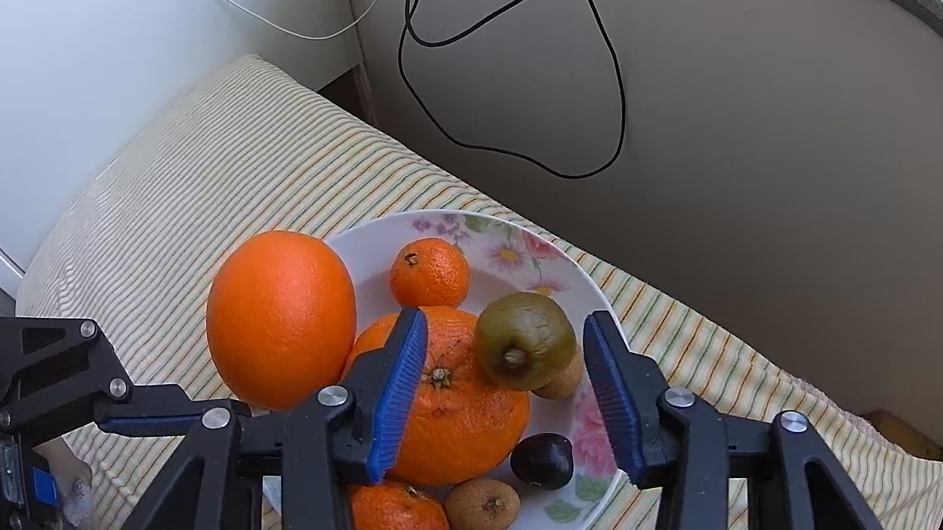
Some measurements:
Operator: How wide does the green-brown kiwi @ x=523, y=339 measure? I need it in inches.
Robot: 1.2in
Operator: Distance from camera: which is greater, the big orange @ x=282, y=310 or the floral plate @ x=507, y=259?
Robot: the floral plate
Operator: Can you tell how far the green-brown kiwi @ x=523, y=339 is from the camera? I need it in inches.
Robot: 4.4in
